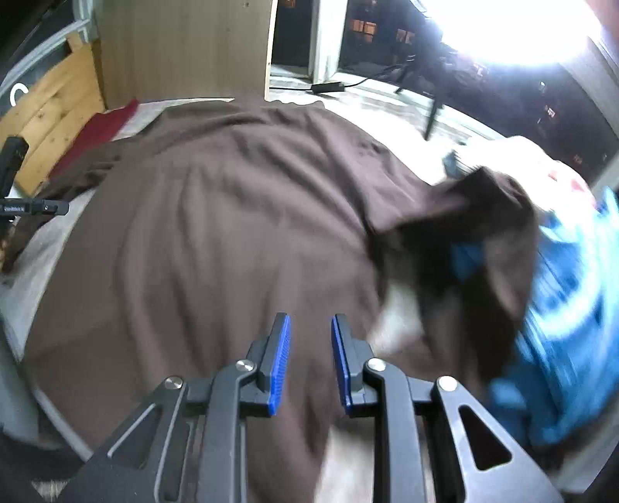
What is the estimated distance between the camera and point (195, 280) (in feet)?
0.584

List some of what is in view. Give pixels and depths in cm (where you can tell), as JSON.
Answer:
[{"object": "brown garment", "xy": [231, 232], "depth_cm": 20.1}, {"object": "blue garment", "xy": [561, 310]}]

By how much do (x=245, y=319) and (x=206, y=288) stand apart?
0.042 meters

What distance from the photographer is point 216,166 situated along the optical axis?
242 millimetres

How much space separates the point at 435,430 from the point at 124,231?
0.291 meters

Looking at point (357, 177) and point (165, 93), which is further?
point (165, 93)

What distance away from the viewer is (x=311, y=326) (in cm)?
16.6

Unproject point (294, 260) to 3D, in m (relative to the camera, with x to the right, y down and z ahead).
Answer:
(-0.010, 0.002, 0.190)

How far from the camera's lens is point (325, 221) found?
210mm

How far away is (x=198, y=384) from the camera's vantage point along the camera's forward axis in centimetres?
6.8

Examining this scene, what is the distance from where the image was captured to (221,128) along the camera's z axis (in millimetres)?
279

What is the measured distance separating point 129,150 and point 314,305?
1.229 ft

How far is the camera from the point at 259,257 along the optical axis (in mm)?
190

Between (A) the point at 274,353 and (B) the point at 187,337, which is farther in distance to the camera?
(B) the point at 187,337

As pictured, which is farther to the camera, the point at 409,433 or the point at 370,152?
the point at 370,152

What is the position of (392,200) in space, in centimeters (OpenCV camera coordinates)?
(8.8, -5.9, 22.5)

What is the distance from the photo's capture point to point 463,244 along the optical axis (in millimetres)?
189

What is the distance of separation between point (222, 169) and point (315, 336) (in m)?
0.200
